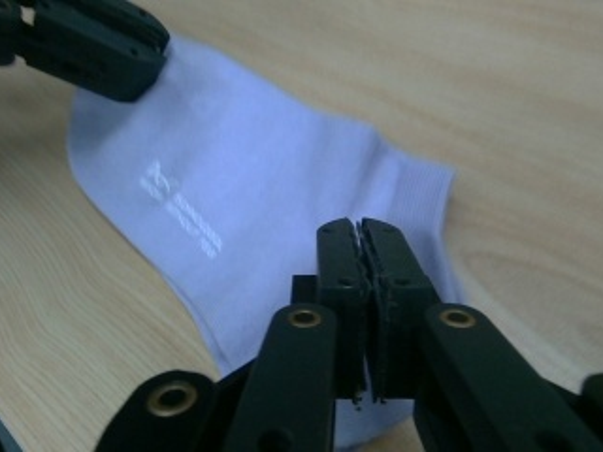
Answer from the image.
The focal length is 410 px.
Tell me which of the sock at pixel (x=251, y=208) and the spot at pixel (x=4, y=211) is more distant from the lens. spot at pixel (x=4, y=211)
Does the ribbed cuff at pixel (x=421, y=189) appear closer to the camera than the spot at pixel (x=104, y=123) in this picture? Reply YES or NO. YES.
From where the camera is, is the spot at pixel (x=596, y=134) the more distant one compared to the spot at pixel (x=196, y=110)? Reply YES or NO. NO.
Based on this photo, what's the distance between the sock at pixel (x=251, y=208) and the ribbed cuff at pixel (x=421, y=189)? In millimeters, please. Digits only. 59
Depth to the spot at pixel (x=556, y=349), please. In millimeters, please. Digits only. 114
